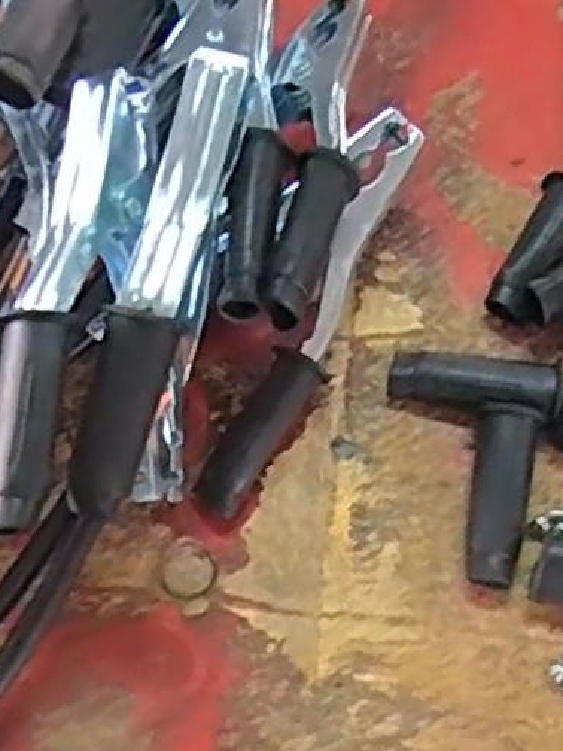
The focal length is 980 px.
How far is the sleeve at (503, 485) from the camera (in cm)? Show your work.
Edges: (514, 404), (482, 585)
Real size: about 6.3 cm
Size in the image = sqrt((514 - 482)^2 + (585 - 404)^2) = 184 px
Distance from the camera = focal length * real size / size in the image = 980 * 6.3 / 184 = 33.6 cm
